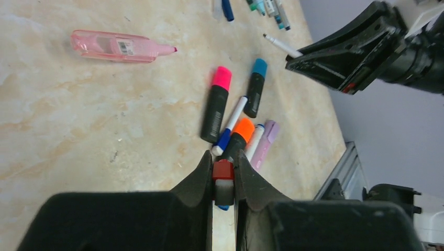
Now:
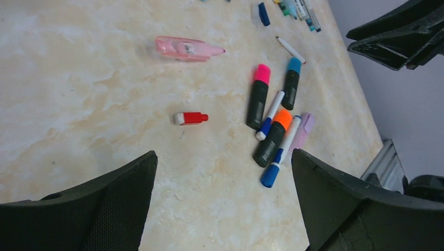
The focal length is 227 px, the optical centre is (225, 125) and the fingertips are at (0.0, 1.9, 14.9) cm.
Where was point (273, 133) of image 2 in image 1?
[231, 146]
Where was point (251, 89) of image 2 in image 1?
[208, 95]
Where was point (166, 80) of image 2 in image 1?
[93, 87]
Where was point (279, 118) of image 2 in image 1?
[239, 129]
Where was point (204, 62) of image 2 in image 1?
[149, 63]
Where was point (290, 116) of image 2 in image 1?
[252, 126]
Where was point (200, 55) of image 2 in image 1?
[142, 56]
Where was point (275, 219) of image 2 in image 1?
[231, 244]
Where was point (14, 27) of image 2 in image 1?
out of view
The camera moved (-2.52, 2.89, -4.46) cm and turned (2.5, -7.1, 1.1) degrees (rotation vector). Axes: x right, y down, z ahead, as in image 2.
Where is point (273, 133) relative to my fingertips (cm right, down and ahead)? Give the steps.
Match in image 1: (231, 146)
Lens distortion: small
Corrected for the turn = (231, 146) rotated by (-2.5, 7.1, -1.1) degrees = (260, 156)
Shift in y = 156 − 133 = 23 px
Pixels from centre = 156 − 125 = 31 px
Depth = (focal length × move down − pixels from centre × move ahead) ÷ shift = (227 × 2.89 − 31 × (-4.46)) ÷ 23 = (656.03 − (-138.26)) ÷ 23 = 794.29 ÷ 23 = 34.5 cm
Right of the camera = (x − centre x) × depth ÷ focal length = (273 − 225) × 34.5 ÷ 227 = 7.3 cm
Down from the camera = (y − centre y) × depth ÷ focal length = (133 − 125) × 34.5 ÷ 227 = 1.2 cm
From the fingertips = (right, down, depth) − fingertips = (7.3, 1.2, 34.5) − (0.0, 1.9, 14.9) = (7.3, -0.7, 19.6) cm
Between the fingers? no
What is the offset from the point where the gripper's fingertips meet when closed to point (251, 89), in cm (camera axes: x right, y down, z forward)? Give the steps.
Match in image 1: (208, 95)
Lens distortion: small
Corrected for the turn = (208, 95) rotated by (-2.5, 7.1, -1.1) degrees = (236, 105)
Shift in y = 105 − 89 = 16 px
Pixels from centre = 105 − 125 = -20 px
Depth = (focal length × move down − pixels from centre × move ahead) ÷ shift = (227 × 2.89 − (-20) × (-4.46)) ÷ 16 = (656.03 − 89.2) ÷ 16 = 566.83 ÷ 16 = 35.4 cm
Right of the camera = (x − centre x) × depth ÷ focal length = (251 − 225) × 35.4 ÷ 227 = 4.1 cm
Down from the camera = (y − centre y) × depth ÷ focal length = (89 − 125) × 35.4 ÷ 227 = -5.6 cm
From the fingertips = (right, down, depth) − fingertips = (4.1, -5.6, 35.4) − (0.0, 1.9, 14.9) = (4.1, -7.5, 20.5) cm
Between the fingers? no
